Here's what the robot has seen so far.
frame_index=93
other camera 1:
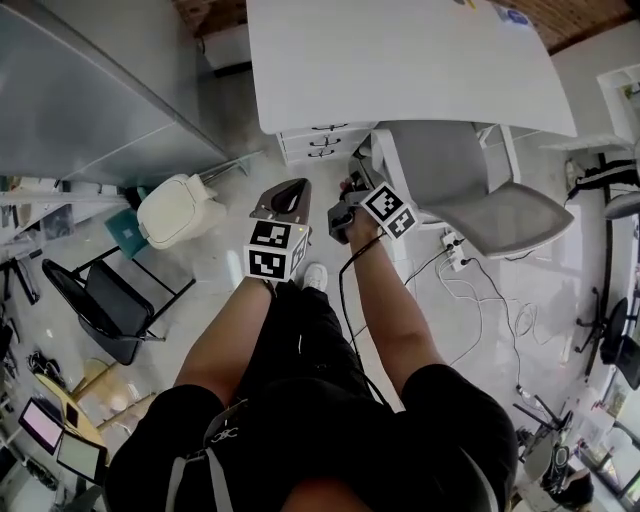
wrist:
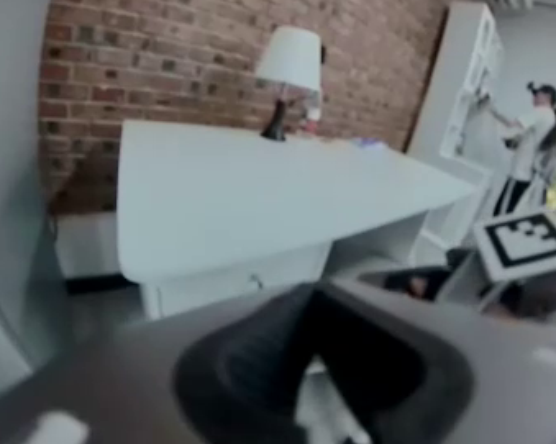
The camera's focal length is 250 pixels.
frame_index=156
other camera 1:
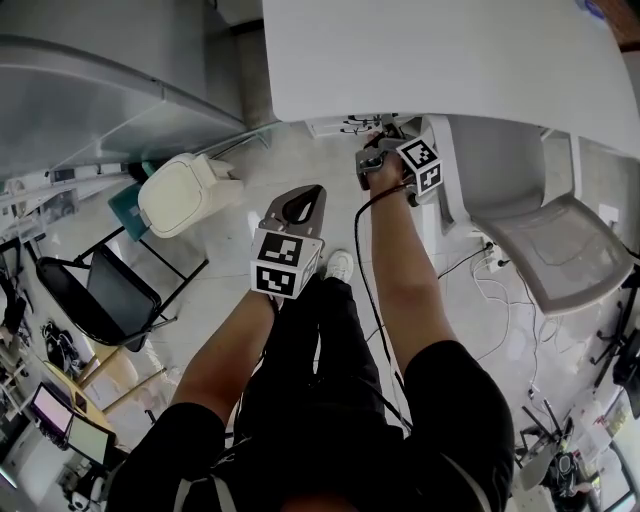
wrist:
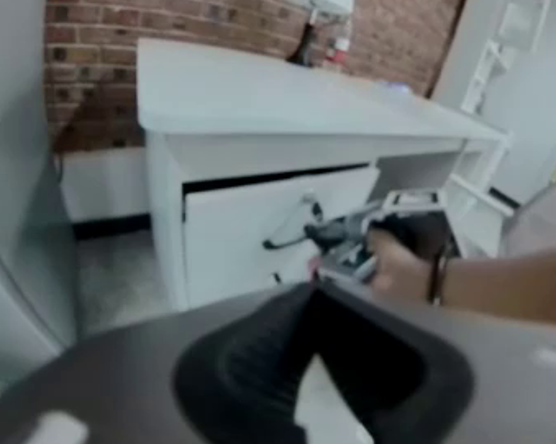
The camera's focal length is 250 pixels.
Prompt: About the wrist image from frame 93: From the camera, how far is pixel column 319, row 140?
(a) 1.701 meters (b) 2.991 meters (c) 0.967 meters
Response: (c) 0.967 meters

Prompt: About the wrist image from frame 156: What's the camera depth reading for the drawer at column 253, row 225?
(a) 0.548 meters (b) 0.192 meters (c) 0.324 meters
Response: (c) 0.324 meters

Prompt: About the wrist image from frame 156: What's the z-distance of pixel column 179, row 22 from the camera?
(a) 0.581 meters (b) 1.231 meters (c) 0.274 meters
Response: (a) 0.581 meters

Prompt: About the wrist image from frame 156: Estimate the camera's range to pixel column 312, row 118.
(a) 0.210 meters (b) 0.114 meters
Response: (a) 0.210 meters

